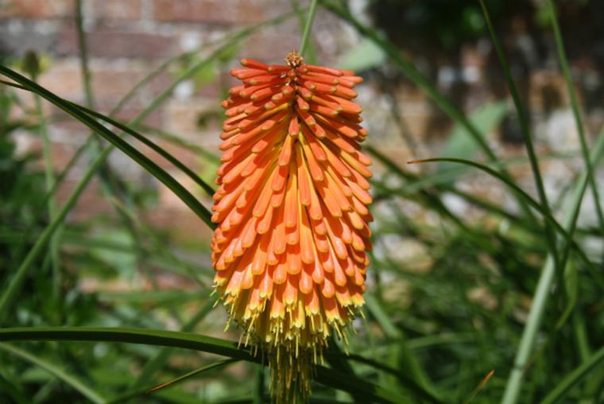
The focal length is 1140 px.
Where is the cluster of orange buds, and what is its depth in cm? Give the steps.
Position in the image: (292, 213)
Opposite edges: (290, 402), (292, 53)
Apparent size = sqrt((292 - 290)^2 + (402 - 53)^2) = 349 px
Actual size ≈ 14.5 cm
Distance from the camera = focal length * actual size / apparent size = 1140 * 14.5 / 349 = 47.4 cm
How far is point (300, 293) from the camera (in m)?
0.467
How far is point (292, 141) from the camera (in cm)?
48.5
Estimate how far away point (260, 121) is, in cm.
48.0
